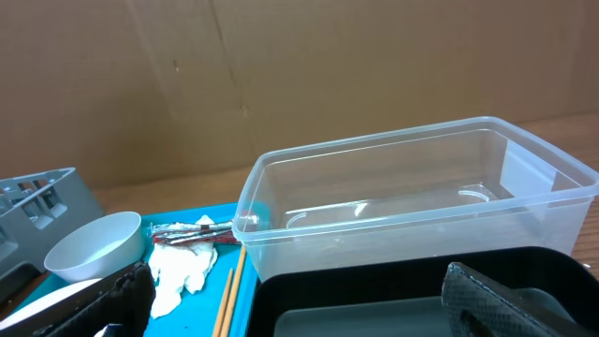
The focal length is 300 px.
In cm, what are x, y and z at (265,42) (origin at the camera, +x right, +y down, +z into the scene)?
(-5.6, -22.2, 53.9)

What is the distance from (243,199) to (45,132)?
23.75 inches

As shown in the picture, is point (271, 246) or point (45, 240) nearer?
point (271, 246)

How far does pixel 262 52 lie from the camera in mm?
548

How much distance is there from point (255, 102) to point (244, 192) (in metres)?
0.304

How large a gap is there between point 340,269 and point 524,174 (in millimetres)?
234

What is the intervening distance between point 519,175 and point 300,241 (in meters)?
0.263

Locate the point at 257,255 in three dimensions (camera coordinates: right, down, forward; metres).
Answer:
(-0.037, 0.083, 0.286)

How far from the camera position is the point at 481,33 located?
51.2 centimetres

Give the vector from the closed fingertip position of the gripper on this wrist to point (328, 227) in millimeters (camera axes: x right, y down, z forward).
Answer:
(27, 17, 167)

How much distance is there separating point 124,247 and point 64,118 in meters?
0.429

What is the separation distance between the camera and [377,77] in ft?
1.823

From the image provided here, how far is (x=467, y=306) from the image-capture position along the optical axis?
0.268 feet

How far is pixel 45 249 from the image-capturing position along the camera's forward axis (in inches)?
18.02

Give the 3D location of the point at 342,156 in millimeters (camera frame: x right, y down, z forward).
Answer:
(62, -14, 418)

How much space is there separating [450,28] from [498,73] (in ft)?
0.406

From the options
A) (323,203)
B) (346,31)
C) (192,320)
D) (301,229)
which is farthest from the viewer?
(346,31)

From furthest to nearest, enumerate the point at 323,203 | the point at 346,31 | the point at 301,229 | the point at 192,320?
the point at 346,31 > the point at 323,203 > the point at 192,320 > the point at 301,229

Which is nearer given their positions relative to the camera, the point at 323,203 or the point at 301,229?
the point at 301,229

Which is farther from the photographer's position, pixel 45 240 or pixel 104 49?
pixel 104 49

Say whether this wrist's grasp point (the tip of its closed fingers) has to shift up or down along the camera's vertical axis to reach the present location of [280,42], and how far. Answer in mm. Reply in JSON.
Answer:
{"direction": "up", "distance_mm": 256}

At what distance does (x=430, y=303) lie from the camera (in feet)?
0.898

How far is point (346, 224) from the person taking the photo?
26.0 centimetres

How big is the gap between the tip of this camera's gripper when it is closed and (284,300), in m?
0.219

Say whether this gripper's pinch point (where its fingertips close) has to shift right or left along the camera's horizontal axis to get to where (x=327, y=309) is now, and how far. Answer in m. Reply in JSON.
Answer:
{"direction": "right", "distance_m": 0.029}

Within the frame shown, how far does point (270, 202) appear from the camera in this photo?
16.14 inches

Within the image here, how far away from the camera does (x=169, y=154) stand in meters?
0.657
